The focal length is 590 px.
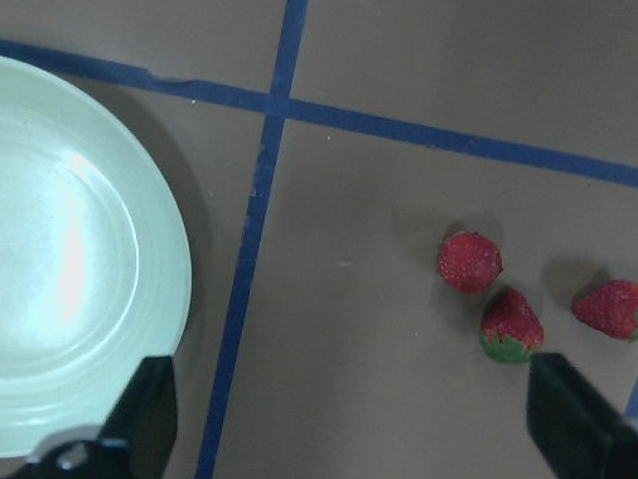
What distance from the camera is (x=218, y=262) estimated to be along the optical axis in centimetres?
30.0

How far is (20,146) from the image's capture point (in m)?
0.269

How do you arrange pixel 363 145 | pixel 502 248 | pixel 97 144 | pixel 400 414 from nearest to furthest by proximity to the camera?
pixel 97 144
pixel 363 145
pixel 502 248
pixel 400 414

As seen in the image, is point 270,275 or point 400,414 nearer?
point 270,275

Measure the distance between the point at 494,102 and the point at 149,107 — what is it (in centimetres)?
16.8

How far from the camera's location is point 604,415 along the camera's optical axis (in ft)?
0.378

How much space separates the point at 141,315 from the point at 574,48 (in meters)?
0.249

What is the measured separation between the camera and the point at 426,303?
1.043 feet

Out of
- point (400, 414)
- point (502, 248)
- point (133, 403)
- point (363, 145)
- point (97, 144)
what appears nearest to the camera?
point (133, 403)

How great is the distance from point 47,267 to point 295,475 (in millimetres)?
178

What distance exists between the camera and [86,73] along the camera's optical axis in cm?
27.0

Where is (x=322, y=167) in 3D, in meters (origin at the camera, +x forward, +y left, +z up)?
(0.292, -0.002, 0.036)

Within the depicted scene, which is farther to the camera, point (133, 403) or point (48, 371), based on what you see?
point (48, 371)

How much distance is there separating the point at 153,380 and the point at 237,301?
0.580ft

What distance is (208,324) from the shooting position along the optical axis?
309mm

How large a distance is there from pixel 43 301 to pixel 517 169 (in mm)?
247

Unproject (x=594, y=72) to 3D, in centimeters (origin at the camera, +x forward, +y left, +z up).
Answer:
(29.2, -13.6, 8.3)

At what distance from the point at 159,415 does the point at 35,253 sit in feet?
0.617

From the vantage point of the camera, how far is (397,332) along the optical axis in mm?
321

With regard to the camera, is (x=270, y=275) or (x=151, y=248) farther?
(x=270, y=275)

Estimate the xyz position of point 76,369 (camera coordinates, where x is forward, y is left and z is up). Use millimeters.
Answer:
(299, 124, -66)

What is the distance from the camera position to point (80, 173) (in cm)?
27.5

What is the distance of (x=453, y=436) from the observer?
1.123 feet
